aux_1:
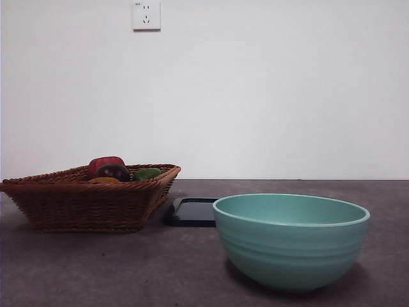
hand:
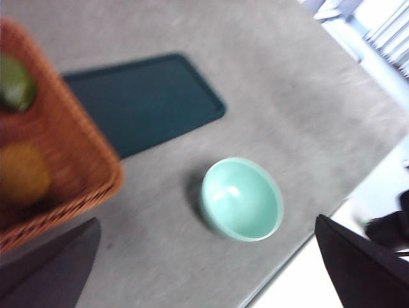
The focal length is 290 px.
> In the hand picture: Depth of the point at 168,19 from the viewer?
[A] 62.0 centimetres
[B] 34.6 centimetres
[A] 62.0 centimetres
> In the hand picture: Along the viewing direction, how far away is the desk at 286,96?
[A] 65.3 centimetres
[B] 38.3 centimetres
[A] 65.3 centimetres
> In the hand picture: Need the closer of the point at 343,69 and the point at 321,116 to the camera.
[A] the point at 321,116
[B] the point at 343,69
[A] the point at 321,116
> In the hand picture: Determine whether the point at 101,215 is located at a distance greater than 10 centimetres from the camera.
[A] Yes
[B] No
[A] Yes
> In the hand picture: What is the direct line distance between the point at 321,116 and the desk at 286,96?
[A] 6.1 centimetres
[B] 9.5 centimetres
[B] 9.5 centimetres
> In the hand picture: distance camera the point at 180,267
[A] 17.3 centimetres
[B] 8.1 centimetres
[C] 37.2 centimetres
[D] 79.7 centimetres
[C] 37.2 centimetres
